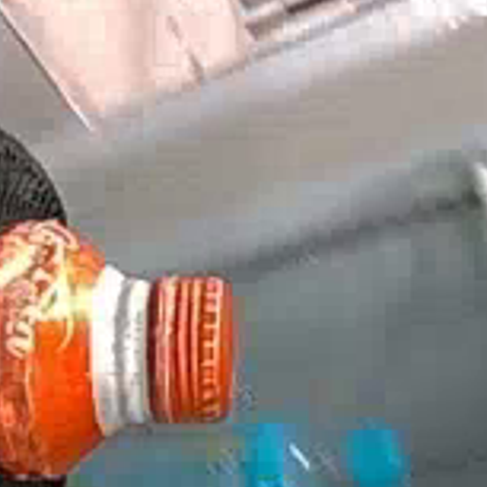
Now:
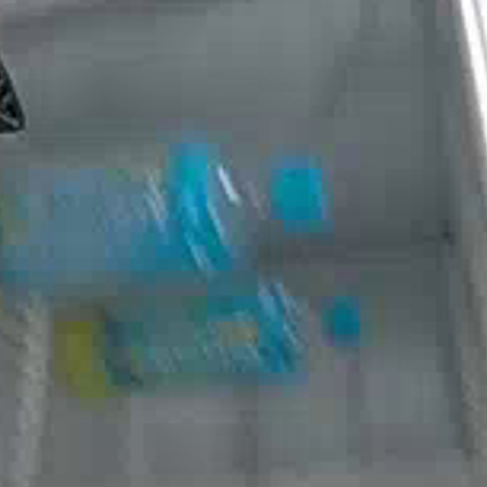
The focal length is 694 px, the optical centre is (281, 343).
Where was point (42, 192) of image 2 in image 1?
[119, 481]
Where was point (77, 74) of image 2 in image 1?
hidden
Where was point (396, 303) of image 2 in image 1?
out of view
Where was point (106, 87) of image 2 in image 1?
hidden
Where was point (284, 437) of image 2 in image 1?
out of view
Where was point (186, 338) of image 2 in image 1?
out of view
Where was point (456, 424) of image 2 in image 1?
out of view
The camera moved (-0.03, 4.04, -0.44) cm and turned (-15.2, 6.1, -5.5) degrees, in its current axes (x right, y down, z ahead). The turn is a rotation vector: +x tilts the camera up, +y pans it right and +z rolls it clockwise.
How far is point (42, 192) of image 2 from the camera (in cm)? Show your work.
Match in image 1: (119, 481)
Lens distortion: small
Without the rotation = (119, 481) rotated by (15.2, -6.1, 5.5) degrees = (38, 277)
Shift in y = 277 − 192 = 85 px
Pixels from centre = 277 − 343 = -66 px
Depth = (focal length × move down − pixels from centre × move ahead) / shift = (694 × 4.04 − (-66) × (-0.44)) / 85 = (2803.76 − 29.04) / 85 = 2774.72 / 85 = 32.6 cm
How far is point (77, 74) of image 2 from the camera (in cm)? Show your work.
Match in image 1: hidden, so can't triangulate
Estimated depth ≈ 41.0 cm
